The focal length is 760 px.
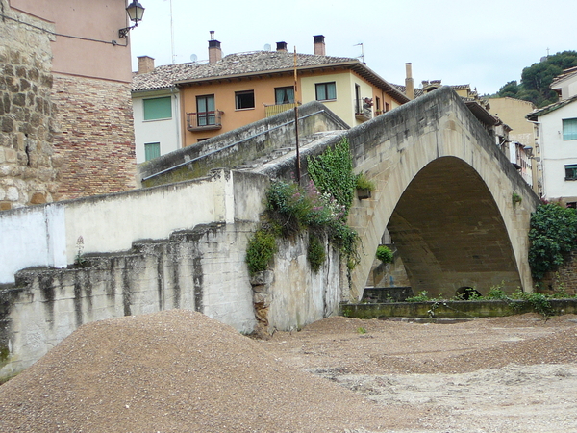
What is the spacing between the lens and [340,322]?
10.6 m

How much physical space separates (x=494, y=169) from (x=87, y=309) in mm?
16610

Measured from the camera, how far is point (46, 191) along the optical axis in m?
10.8

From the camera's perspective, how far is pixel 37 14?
10.8 metres

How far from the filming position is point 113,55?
12141 mm

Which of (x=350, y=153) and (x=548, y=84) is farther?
(x=548, y=84)

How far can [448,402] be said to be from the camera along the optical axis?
5617 mm

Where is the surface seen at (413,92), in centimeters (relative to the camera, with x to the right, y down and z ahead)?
(735, -724, 4456)

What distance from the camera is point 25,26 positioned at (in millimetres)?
10609

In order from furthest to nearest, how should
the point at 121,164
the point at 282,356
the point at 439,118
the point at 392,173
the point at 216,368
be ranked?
the point at 439,118
the point at 392,173
the point at 121,164
the point at 282,356
the point at 216,368

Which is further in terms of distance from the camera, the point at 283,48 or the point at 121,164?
the point at 283,48

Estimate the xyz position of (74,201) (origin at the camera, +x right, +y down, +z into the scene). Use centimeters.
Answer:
(-229, -16, 816)

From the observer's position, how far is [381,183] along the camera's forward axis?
571 inches

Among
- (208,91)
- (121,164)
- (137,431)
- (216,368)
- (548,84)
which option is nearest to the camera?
(137,431)

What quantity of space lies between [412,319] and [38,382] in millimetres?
7564

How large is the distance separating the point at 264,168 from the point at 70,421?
6.10 metres

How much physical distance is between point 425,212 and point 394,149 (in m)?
7.95

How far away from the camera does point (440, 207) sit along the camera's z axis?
22703 millimetres

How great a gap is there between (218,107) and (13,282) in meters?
26.6

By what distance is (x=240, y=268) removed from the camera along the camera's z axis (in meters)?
9.23

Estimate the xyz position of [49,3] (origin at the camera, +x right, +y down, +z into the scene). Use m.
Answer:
(-3.47, -3.09, 11.04)

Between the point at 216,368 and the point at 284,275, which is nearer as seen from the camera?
the point at 216,368

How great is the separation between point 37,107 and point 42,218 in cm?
373
